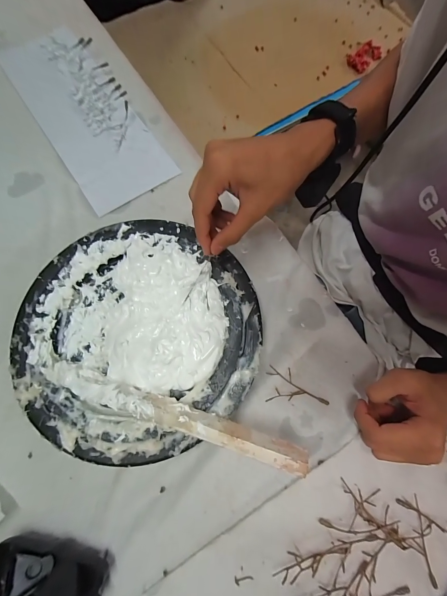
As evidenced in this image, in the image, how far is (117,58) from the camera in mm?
501

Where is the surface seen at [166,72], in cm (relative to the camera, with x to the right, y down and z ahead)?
(-16.0, -64.6, 78.5)

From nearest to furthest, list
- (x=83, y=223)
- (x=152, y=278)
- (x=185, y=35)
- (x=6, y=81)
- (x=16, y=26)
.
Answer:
(x=152, y=278) → (x=83, y=223) → (x=6, y=81) → (x=16, y=26) → (x=185, y=35)

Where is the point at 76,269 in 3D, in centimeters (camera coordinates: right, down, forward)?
(-17.5, -3.4, 32.9)

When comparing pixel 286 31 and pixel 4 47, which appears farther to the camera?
pixel 286 31

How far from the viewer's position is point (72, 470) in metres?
0.297

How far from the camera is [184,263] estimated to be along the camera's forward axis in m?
0.324

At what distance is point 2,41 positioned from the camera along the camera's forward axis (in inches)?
21.09

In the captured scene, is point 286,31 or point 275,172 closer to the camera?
point 275,172

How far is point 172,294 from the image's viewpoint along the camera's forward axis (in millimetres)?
316

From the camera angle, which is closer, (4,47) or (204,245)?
(204,245)

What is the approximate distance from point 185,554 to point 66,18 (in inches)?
37.03

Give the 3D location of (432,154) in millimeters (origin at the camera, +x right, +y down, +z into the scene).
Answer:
(190, -130, 232)

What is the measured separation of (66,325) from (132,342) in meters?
0.094

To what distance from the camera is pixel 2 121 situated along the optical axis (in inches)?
19.32

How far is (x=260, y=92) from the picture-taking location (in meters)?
0.762

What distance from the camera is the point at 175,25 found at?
2.701 ft

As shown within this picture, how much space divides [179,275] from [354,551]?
0.354m

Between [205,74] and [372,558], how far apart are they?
3.529 ft

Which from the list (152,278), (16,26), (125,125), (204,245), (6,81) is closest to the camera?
(204,245)

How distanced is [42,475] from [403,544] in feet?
1.282

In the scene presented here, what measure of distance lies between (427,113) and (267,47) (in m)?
0.836

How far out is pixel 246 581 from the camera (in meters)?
0.259
